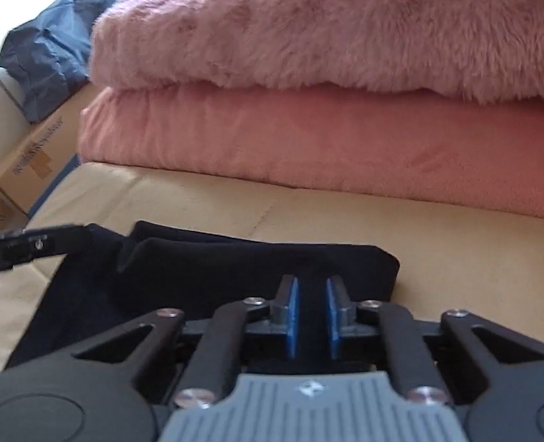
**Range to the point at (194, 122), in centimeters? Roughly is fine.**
35 cm.

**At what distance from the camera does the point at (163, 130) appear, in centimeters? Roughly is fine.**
38 cm.

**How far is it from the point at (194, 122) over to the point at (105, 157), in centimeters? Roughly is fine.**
19 cm.

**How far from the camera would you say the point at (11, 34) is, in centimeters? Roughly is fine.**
91 cm.

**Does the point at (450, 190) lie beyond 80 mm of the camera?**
Yes.

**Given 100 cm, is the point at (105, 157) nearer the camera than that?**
Yes.

